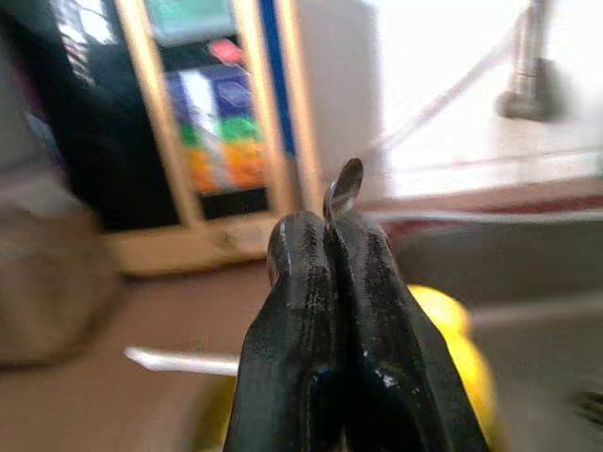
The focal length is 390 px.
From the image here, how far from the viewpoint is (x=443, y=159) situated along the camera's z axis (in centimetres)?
51.8

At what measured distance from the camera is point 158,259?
1.242 ft

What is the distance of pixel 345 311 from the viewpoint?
0.068 metres

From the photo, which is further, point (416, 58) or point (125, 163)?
point (416, 58)

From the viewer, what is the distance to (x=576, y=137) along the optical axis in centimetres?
51.1

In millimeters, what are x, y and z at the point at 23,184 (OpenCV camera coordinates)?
(-214, -33, 285)

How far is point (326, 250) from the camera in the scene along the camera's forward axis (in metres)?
0.081

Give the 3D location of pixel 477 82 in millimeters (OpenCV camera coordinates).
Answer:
(218, -185, 481)

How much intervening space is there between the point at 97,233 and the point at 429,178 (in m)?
0.412

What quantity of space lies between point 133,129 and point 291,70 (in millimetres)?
147

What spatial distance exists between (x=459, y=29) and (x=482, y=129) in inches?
5.07

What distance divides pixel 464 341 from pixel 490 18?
423 mm

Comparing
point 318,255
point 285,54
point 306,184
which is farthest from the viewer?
point 306,184

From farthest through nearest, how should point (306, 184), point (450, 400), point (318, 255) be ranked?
1. point (306, 184)
2. point (318, 255)
3. point (450, 400)

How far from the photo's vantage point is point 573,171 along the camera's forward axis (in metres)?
0.529

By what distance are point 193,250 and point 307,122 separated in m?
0.165

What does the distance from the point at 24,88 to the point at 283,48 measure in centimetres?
22.0

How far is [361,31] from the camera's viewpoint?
18.11 inches

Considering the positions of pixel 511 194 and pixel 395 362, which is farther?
pixel 511 194

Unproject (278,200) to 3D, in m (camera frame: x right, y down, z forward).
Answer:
(-0.026, -0.026, 0.362)

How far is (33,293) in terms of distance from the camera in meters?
0.282

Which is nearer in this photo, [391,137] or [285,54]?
[285,54]

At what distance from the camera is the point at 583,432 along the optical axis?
0.375 metres
